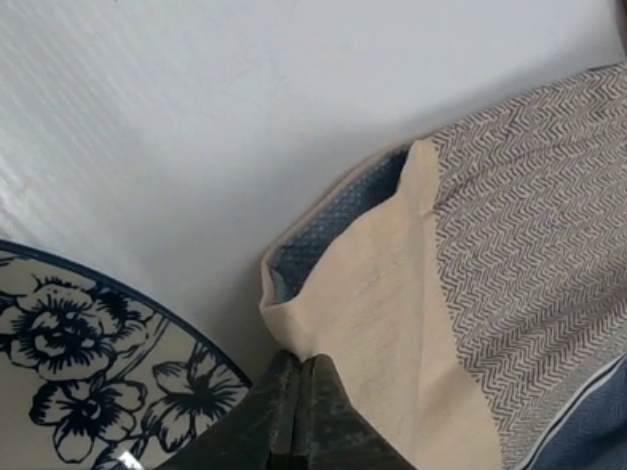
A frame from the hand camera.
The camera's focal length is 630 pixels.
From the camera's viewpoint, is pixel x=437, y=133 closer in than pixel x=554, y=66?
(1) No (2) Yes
2
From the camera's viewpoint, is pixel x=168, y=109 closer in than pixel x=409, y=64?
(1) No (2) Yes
2
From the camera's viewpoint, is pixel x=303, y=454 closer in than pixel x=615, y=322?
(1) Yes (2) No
1
